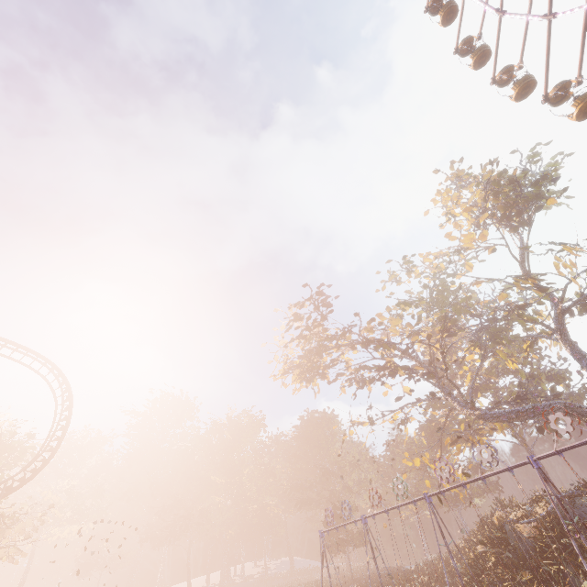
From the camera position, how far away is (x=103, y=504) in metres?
59.5

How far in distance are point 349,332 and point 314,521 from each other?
6845 cm

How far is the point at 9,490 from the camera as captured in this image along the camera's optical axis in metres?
22.1

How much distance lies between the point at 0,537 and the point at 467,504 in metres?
65.0

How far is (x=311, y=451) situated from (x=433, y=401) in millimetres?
28921

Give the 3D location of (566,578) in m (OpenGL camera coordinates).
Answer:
(13.86, -14.46, -14.91)

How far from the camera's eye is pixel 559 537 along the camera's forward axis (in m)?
16.0

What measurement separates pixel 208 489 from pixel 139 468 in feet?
51.3

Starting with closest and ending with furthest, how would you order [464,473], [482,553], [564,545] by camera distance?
[464,473], [564,545], [482,553]

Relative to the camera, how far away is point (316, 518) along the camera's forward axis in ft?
241

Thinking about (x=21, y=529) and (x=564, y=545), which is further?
(x=21, y=529)

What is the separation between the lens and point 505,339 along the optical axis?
2367cm

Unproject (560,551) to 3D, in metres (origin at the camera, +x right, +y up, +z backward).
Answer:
(14.47, -13.97, -15.88)

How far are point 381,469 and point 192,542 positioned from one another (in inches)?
1732

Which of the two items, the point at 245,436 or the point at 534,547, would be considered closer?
the point at 534,547

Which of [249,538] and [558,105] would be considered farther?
[249,538]

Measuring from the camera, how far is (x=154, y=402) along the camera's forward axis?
75062mm

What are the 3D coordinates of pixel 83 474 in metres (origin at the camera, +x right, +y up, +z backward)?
(-42.09, -36.22, -58.69)

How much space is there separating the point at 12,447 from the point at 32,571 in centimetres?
6353

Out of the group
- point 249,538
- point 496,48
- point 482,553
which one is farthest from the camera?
point 249,538

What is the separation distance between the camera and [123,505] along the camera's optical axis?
61.2 metres

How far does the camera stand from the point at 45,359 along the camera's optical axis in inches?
1105

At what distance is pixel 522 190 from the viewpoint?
86.0 feet
